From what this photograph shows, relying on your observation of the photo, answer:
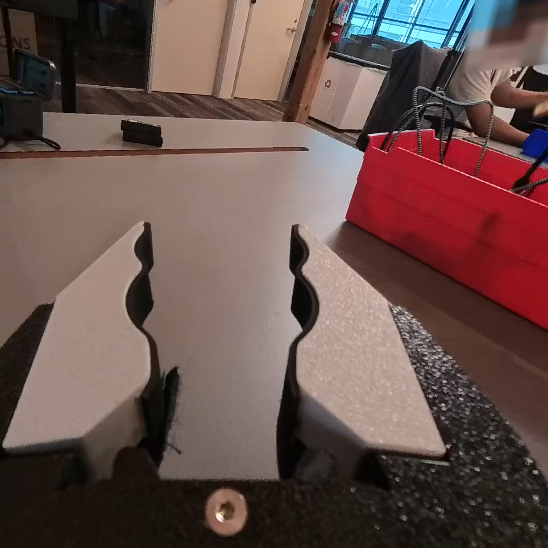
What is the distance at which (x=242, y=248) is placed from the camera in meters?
0.344

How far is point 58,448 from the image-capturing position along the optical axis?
58 mm

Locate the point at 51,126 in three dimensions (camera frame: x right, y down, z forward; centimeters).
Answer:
(-31.5, -20.9, 45.8)

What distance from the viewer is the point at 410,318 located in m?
0.095

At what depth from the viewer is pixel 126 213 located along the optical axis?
331mm

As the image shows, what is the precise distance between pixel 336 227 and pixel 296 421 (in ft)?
1.248

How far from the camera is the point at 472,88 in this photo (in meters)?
1.747

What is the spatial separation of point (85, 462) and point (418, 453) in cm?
5.8

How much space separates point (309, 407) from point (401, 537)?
0.079 feet

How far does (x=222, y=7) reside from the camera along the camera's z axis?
3868mm

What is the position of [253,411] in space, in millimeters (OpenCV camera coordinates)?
(-13, 77, 206)

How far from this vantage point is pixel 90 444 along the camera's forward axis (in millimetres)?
60

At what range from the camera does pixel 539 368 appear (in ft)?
1.069

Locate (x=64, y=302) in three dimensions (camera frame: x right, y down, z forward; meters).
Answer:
(-0.054, 0.007, 0.085)

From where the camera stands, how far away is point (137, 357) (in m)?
0.075
